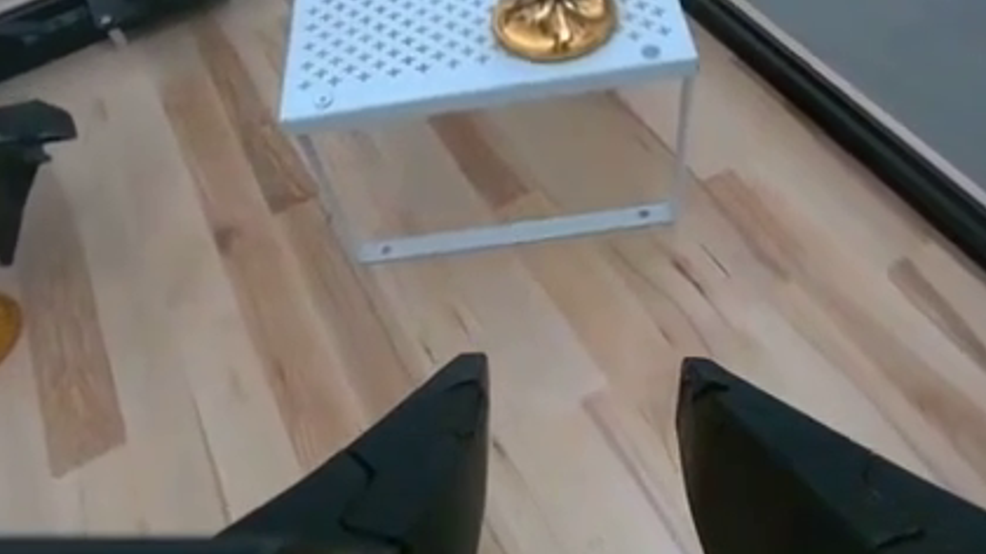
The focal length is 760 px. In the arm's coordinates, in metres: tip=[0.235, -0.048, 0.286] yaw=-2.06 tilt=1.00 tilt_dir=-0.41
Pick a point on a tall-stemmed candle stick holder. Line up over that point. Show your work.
Tall-stemmed candle stick holder: pixel (555, 10)
Going straight down, the gripper lands: below the picture
Gap right in the picture: about -0.007 m
Gap up in the picture: about 0.291 m
Picture right, in the arm's axes = (cos(yaw), sin(yaw)) = (cos(-2.06), sin(-2.06)) = (-0.470, -0.883)
Picture up, in the arm's axes = (-sin(yaw), cos(yaw)) = (0.883, -0.470)
Move = gap right * picture right + gap up * picture up = -0.007 * (-0.470, -0.883) + 0.291 * (0.883, -0.470) = (0.260, -0.131) m
New position = tip + move = (0.235, -0.048) + (0.260, -0.131) = (0.495, -0.179) m
Distance to move = sqrt(0.260^2 + (-0.131)^2) = 0.291 m
Lined up already (within 0.02 m)? 0.291 >= 0.02, so no
